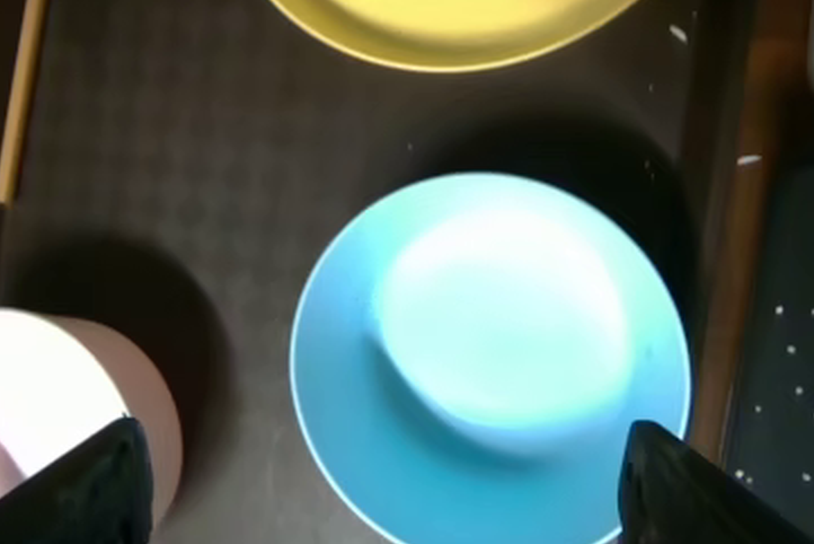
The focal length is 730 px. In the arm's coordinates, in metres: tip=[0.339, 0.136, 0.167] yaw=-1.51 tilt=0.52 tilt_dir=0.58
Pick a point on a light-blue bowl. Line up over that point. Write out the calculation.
Light-blue bowl: pixel (481, 486)
Spot straight below the gripper: (510, 325)
Offset right in the picture ≈ -0.008 m
Offset up in the picture ≈ -0.056 m
Picture right, in the arm's axes = (cos(yaw), sin(yaw)) = (cos(-1.51), sin(-1.51)) = (0.061, -0.998)
Picture up, in the arm's axes = (-sin(yaw), cos(yaw)) = (0.998, 0.061)
Move = offset right · picture right + offset up · picture up = -0.008 · (0.061, -0.998) + (-0.056) · (0.998, 0.061) = (-0.056, 0.005) m
Goal = tip + move = (0.339, 0.136) + (-0.056, 0.005) = (0.283, 0.141) m
Distance to move = √((-0.056)² + 0.005²) = 0.056 m
Lined up before moving (within 0.02 m)? 0.056 ≥ 0.02, so no
